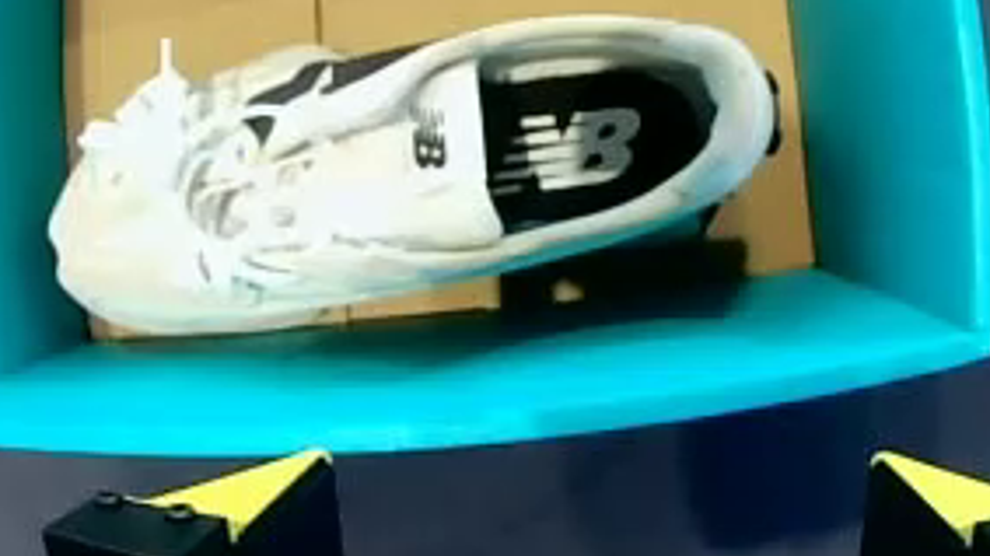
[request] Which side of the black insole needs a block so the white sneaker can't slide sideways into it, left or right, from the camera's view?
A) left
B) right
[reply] A) left
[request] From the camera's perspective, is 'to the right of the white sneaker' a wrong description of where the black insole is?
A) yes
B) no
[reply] B) no
